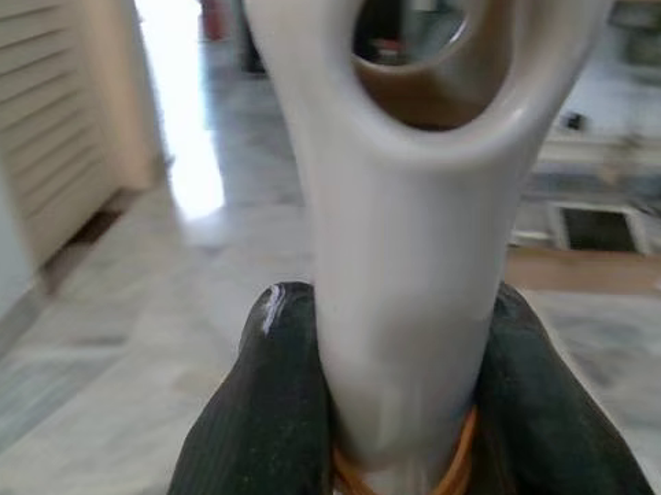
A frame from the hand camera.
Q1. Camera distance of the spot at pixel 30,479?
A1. 93.7 centimetres.

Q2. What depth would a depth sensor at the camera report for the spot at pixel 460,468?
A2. 7.2 centimetres.

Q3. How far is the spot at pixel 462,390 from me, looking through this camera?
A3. 6.5 centimetres.

